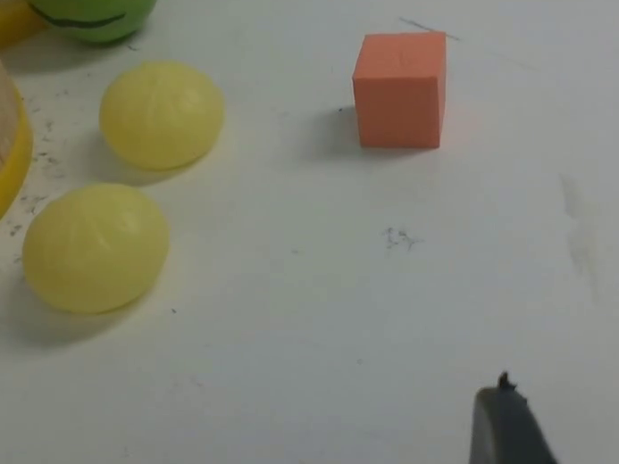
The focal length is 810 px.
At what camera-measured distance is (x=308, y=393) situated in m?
0.265

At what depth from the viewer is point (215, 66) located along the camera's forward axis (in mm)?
419

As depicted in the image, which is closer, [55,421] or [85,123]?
[55,421]

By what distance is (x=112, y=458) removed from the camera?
0.258 meters

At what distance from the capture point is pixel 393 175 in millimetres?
336

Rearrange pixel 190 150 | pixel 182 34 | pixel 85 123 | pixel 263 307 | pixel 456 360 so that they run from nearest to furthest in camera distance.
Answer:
1. pixel 456 360
2. pixel 263 307
3. pixel 190 150
4. pixel 85 123
5. pixel 182 34

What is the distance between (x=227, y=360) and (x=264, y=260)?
0.160 ft

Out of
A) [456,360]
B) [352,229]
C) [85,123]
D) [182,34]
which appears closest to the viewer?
[456,360]

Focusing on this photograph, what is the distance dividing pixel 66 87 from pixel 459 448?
291mm

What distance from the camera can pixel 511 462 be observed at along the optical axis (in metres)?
0.092

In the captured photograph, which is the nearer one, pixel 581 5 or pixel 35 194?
pixel 35 194

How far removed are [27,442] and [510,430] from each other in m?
0.213

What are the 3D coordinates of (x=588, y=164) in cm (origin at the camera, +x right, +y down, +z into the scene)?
(10.8, -2.6, 32.2)

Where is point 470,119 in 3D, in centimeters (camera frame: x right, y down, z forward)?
(6.9, -4.9, 35.4)

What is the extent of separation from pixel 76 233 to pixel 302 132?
12.2 cm

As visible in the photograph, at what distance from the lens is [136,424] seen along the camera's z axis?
0.266 metres

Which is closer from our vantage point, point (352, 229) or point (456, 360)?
point (456, 360)

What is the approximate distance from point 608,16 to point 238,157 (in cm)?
18.7

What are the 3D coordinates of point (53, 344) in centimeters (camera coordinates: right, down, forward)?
(-9.6, 4.2, 29.8)

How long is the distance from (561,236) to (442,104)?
8.7 centimetres

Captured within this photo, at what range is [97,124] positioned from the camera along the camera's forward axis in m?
0.399

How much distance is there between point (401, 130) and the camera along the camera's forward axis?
13.46 inches

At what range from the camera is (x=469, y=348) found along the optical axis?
26.8 cm
